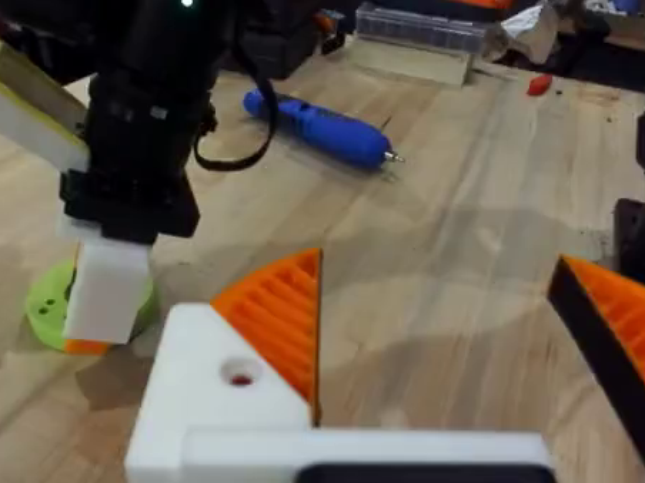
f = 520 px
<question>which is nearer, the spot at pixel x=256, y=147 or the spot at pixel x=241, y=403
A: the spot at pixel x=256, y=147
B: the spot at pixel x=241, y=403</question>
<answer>B</answer>
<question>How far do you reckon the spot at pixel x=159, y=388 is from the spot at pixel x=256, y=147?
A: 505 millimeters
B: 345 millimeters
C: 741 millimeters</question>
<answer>A</answer>
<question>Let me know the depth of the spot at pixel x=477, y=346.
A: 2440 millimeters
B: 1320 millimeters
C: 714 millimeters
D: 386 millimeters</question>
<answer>D</answer>
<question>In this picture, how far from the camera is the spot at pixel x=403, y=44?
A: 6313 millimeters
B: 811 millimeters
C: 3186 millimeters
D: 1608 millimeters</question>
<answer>B</answer>
